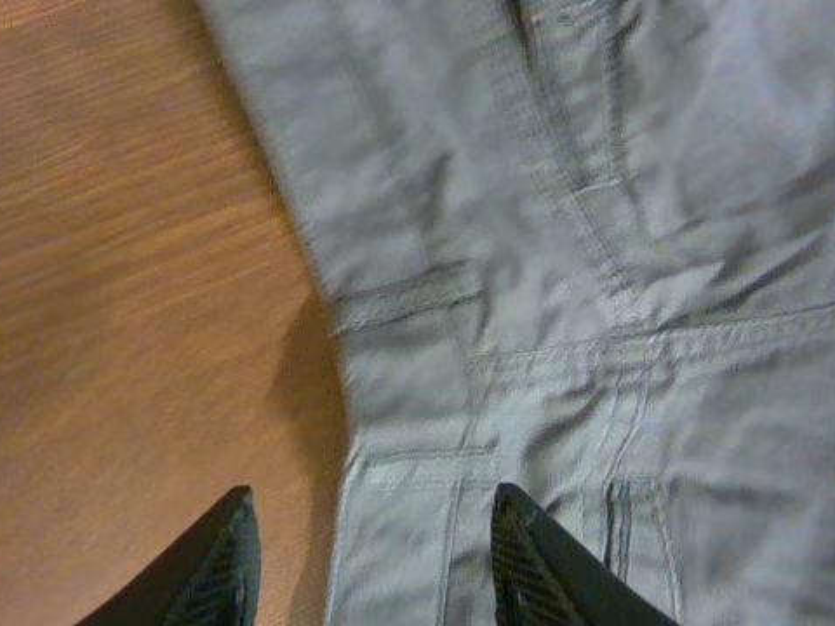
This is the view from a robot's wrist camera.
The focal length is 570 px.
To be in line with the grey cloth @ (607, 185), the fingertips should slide three inches right.
